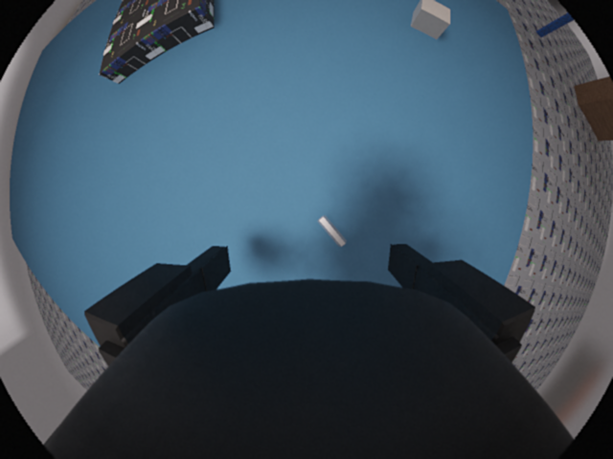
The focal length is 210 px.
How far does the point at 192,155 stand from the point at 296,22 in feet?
0.583

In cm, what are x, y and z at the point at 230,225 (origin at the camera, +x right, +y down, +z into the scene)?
(-7.0, -0.4, 18.6)

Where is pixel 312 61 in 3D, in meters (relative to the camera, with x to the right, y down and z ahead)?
(0.006, -0.158, 0.155)

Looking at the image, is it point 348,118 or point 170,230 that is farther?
point 170,230

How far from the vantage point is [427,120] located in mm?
160

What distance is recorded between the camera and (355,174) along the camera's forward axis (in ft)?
0.569

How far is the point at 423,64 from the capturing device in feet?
0.484

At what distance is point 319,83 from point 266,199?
0.117m

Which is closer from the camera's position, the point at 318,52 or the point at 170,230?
the point at 318,52

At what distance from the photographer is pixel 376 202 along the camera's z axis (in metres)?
0.177

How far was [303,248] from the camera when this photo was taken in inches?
7.36

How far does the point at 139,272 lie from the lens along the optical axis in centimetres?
20.2

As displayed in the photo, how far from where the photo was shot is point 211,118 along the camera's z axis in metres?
0.168

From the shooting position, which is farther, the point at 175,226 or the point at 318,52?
the point at 175,226

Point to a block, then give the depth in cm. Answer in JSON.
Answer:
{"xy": [427, 26], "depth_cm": 12.5}

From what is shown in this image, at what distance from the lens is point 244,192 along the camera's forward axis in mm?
180

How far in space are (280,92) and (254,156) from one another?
6.5 cm

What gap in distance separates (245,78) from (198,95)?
0.051 m
